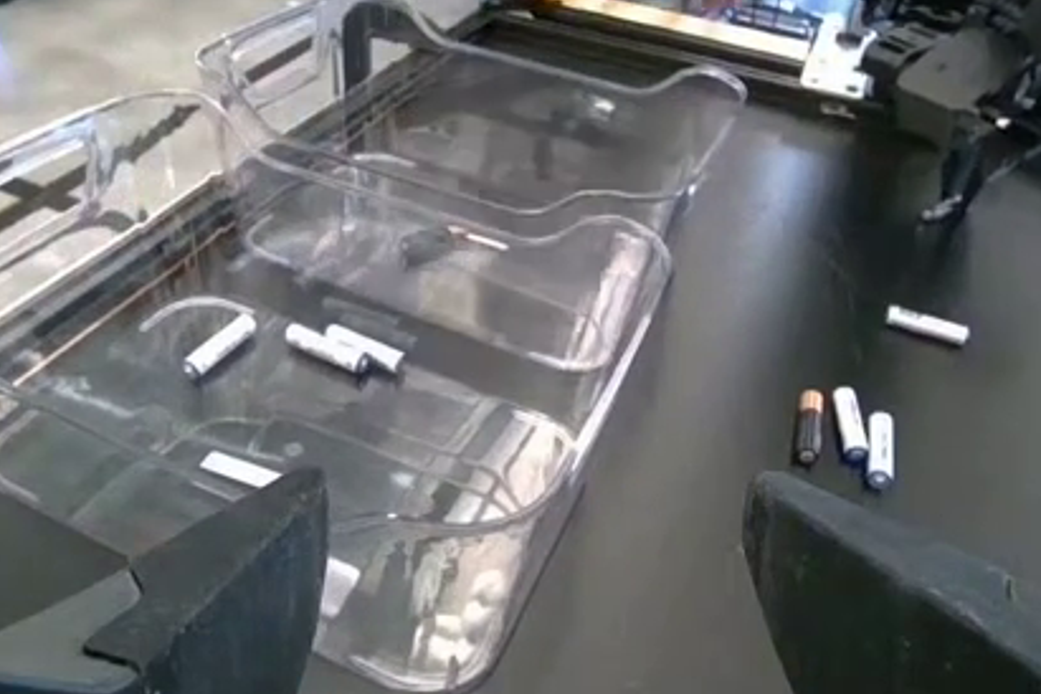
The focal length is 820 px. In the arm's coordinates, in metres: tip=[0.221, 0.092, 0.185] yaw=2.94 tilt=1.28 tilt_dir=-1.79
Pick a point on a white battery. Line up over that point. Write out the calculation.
White battery: at (231, 338)
Where the gripper would land: below the picture
Offset right in the picture ≈ -0.113 m
Offset up in the picture ≈ 0.237 m
Picture right, in the arm's axes = (cos(yaw), sin(yaw)) = (cos(2.94), sin(2.94)) = (-0.980, 0.200)
Picture up, in the arm's axes = (-sin(yaw), cos(yaw)) = (-0.200, -0.980)
Move = offset right × picture right + offset up × picture up = -0.113 × (-0.980, 0.200) + 0.237 × (-0.200, -0.980) = (0.063, -0.255) m
Target = tip + move = (0.221, 0.092) + (0.063, -0.255) = (0.284, -0.163) m
Length of the move = √(0.063² + (-0.255)²) = 0.263 m
Lined up before moving (within 0.02 m)? 0.263 ≥ 0.02, so no
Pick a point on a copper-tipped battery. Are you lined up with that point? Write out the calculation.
Copper-tipped battery: at (809, 409)
Where the gripper would land: below the picture
Offset right in the picture ≈ 0.156 m
Offset up in the picture ≈ 0.221 m
Picture right, in the arm's axes = (cos(yaw), sin(yaw)) = (cos(2.94), sin(2.94)) = (-0.980, 0.200)
Picture up, in the arm's axes = (-sin(yaw), cos(yaw)) = (-0.200, -0.980)
Move = offset right × picture right + offset up × picture up = 0.156 × (-0.980, 0.200) + 0.221 × (-0.200, -0.980) = (-0.197, -0.185) m
Target = tip + move = (0.221, 0.092) + (-0.197, -0.185) = (0.024, -0.093) m
Length of the move = √((-0.197)² + (-0.185)²) = 0.270 m
Lined up (within 0.02 m)? 0.270 ≥ 0.02, so no
